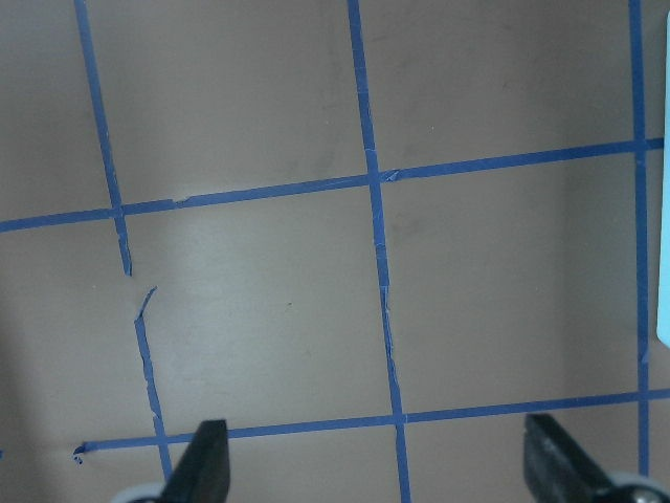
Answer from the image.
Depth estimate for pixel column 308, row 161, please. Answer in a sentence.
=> That's 449 mm.
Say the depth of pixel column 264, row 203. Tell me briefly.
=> About 458 mm from the camera.
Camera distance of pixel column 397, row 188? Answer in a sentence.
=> It's roughly 450 mm from the lens.
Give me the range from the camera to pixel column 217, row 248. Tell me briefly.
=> 468 mm from the camera.
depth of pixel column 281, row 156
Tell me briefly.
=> Estimated at 449 mm.
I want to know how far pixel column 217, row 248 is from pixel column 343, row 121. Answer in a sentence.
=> I'd say 170 mm.
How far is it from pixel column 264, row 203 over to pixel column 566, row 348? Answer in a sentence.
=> My estimate is 321 mm.
